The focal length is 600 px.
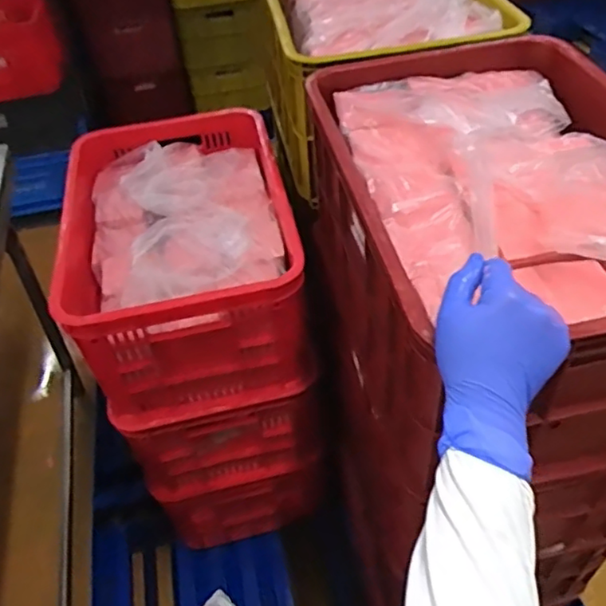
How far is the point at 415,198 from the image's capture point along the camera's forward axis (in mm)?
653

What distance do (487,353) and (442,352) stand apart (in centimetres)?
3.4

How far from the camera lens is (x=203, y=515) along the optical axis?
1303 mm

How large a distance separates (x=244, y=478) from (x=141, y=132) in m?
0.732

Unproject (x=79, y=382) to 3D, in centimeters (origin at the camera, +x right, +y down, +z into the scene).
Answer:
(-72.1, 25.6, 194.7)

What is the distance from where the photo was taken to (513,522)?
382 mm

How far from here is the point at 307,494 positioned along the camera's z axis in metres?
1.327

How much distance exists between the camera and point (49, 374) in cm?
232.8

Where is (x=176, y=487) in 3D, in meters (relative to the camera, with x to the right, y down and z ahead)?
(-0.245, 0.358, 1.172)

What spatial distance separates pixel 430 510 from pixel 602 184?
1.152ft

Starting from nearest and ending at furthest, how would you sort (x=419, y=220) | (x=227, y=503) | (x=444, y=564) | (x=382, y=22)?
(x=444, y=564)
(x=419, y=220)
(x=382, y=22)
(x=227, y=503)

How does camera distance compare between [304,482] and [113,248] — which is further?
[304,482]

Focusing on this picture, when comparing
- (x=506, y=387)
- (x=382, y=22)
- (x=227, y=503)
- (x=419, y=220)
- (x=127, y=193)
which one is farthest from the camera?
(x=227, y=503)

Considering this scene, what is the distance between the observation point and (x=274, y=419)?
1087 millimetres

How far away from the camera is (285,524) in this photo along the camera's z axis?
4.547 feet

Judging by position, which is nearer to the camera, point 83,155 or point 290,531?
point 83,155

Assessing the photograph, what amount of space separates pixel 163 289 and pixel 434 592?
0.682 meters

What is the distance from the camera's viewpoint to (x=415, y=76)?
84.5cm

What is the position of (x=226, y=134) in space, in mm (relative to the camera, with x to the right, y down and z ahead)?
(-167, -366, 1310)

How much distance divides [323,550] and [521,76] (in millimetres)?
1040

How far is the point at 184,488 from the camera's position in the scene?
118.0 centimetres

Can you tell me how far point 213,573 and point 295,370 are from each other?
0.656 meters
